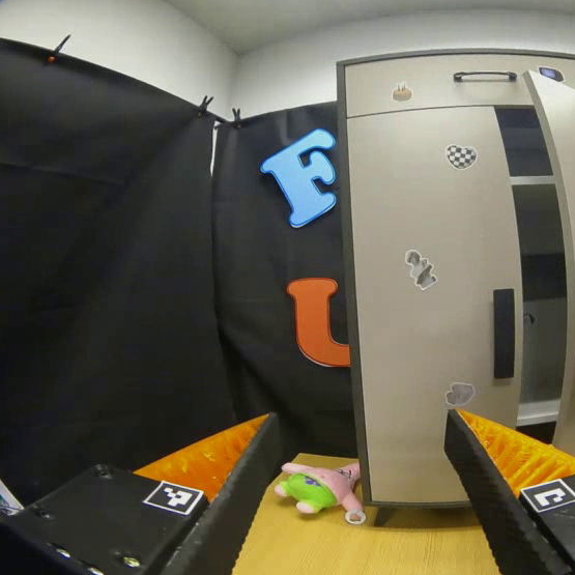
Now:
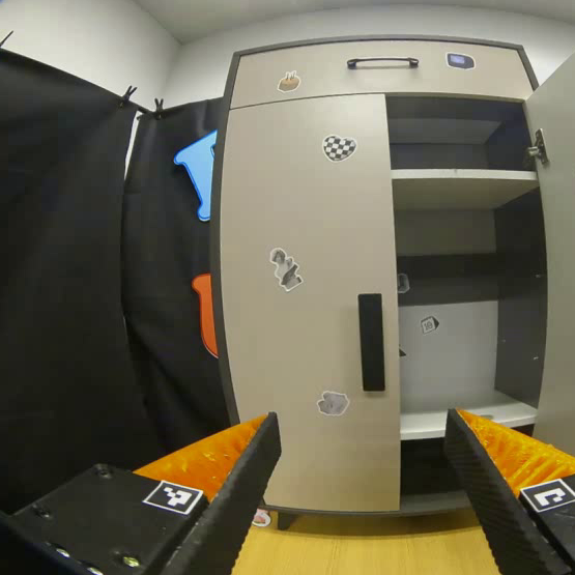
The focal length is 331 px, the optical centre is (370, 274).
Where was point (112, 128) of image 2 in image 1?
[193, 137]
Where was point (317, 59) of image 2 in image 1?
[423, 71]
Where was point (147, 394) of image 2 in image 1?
[236, 396]
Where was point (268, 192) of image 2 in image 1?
[398, 197]
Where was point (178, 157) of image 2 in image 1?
[265, 166]
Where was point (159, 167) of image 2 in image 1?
[244, 175]
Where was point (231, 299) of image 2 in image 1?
[365, 299]
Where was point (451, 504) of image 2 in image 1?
hidden
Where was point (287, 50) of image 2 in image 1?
[389, 61]
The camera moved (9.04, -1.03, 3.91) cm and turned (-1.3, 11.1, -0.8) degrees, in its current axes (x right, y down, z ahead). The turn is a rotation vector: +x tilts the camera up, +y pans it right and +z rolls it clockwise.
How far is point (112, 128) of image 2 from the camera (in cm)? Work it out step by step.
Same point in image 1: (193, 137)
Lens distortion: too large to triangulate
Depth ≈ 69.5 cm
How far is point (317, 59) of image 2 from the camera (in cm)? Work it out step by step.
Same point in image 1: (423, 71)
Lens distortion: too large to triangulate
Depth ≈ 42.9 cm
